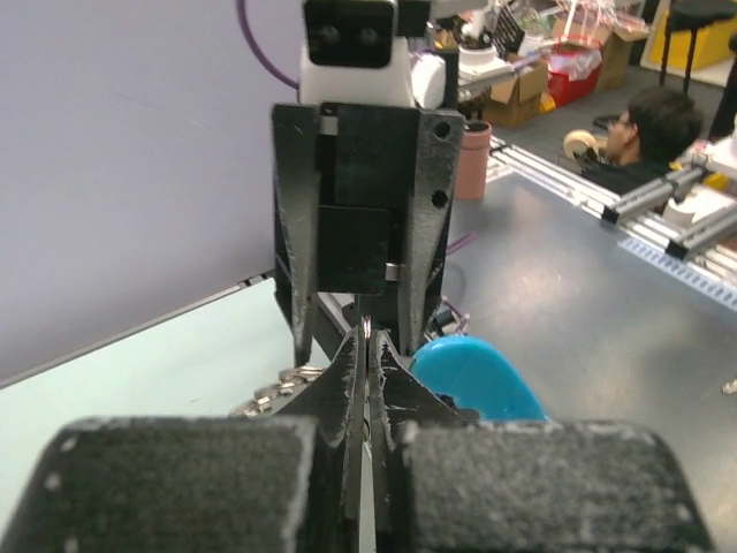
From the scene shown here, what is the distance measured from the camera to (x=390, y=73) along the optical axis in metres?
0.226

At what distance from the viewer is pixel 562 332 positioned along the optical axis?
1.976 ft

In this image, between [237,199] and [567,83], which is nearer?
[237,199]

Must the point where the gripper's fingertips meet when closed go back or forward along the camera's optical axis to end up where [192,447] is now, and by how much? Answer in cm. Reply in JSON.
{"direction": "back", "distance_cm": 11.6}

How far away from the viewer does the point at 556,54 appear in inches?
117.46

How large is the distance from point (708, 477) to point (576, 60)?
3.094 metres

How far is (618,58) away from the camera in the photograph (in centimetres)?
307.6

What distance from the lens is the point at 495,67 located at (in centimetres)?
130.2

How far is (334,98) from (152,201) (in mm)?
506

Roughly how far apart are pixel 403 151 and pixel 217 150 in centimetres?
50.2

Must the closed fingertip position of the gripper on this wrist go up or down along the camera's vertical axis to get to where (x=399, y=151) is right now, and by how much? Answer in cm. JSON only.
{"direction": "up", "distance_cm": 8.3}

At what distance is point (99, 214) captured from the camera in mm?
613

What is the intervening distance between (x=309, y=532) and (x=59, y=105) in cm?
64.5

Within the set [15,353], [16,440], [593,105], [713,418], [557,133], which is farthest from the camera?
[593,105]

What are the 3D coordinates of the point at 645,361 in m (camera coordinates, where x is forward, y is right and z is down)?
(0.559, 0.342, 0.102)

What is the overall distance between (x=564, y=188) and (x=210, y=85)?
2.144 ft

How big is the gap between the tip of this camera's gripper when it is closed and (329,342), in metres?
0.485

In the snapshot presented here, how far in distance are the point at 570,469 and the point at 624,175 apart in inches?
50.95

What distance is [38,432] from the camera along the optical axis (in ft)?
1.777

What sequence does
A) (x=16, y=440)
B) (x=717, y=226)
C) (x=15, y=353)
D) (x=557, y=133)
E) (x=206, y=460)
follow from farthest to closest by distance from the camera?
(x=557, y=133) → (x=717, y=226) → (x=15, y=353) → (x=16, y=440) → (x=206, y=460)

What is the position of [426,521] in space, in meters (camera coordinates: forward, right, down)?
(0.031, 0.004, 0.017)

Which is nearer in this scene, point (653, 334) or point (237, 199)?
point (653, 334)

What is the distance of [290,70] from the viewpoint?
2.092ft

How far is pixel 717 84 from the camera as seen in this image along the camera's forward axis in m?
3.050

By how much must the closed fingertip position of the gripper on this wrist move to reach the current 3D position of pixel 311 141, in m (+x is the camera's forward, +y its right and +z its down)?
(0.064, -0.027, -0.084)

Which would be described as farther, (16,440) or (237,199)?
(237,199)

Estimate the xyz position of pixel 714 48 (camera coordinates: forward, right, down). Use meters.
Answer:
(3.140, 2.405, -1.623)
